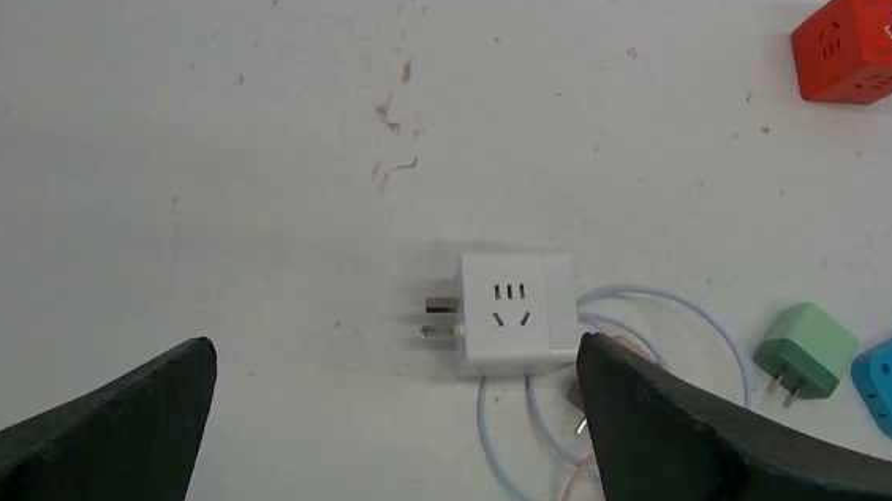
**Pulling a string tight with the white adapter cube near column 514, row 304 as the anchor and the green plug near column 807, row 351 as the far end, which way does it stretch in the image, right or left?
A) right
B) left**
A

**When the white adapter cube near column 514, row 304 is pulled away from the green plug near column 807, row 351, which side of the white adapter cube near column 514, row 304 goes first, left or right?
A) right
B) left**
B

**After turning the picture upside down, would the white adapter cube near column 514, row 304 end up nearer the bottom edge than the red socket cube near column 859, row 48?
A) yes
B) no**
B

